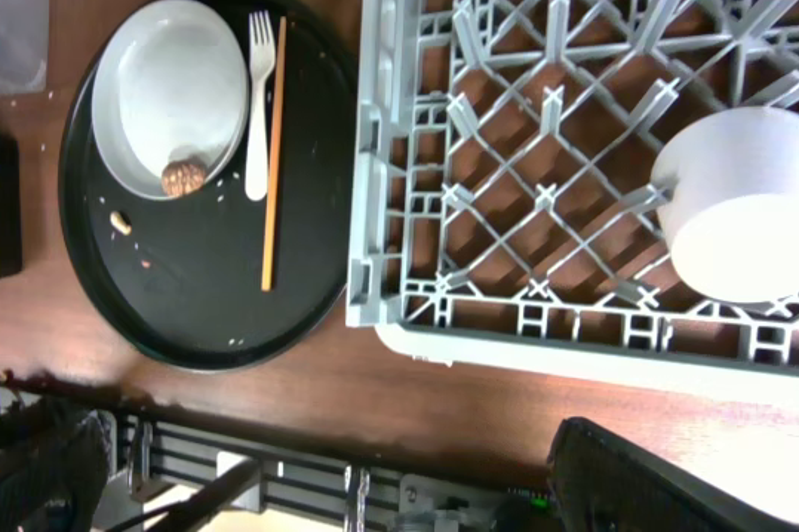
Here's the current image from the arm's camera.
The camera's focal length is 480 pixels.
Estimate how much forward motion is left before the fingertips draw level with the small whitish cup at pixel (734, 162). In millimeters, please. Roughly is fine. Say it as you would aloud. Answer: One hundred fifty-four millimetres.
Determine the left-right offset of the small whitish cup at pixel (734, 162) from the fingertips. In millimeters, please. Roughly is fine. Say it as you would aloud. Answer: One hundred ninety millimetres to the right.
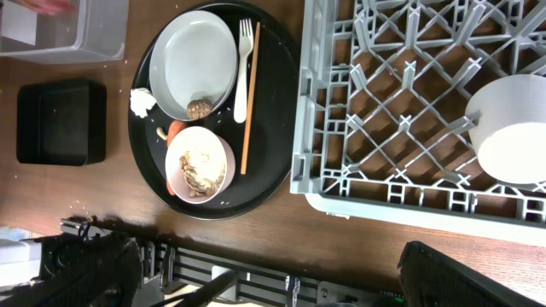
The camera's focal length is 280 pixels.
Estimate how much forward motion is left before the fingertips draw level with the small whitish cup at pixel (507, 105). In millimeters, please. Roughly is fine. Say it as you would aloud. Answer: One hundred fifty-eight millimetres.
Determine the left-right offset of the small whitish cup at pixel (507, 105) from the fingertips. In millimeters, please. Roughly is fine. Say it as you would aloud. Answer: Two hundred millimetres to the right.
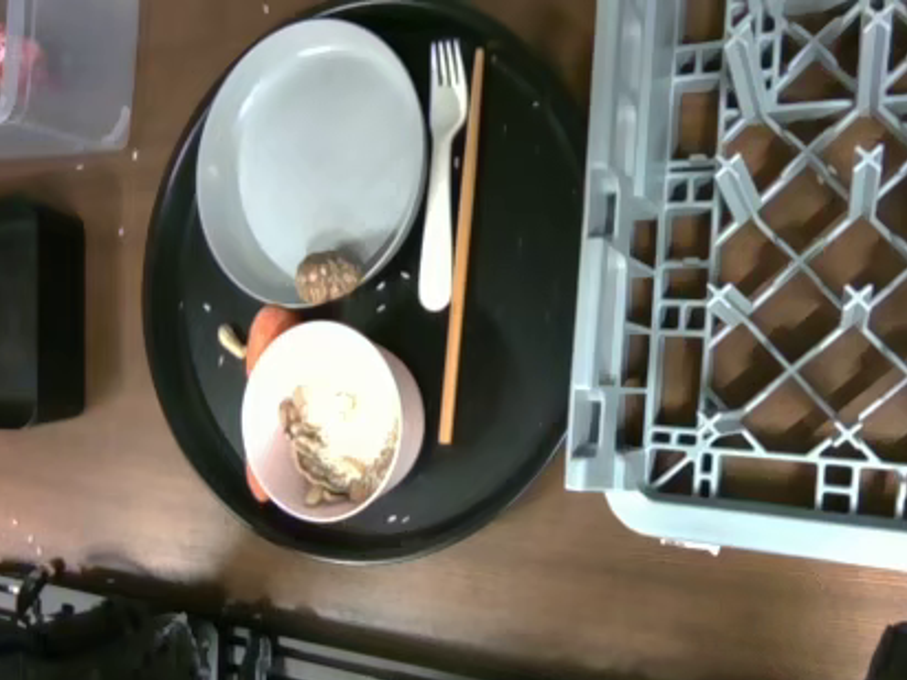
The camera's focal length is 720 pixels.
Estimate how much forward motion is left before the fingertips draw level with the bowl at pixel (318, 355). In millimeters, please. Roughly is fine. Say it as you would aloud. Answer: Three hundred forty-six millimetres.
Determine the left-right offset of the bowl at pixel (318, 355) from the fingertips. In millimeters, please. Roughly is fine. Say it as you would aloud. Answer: One hundred thirty-nine millimetres to the left.
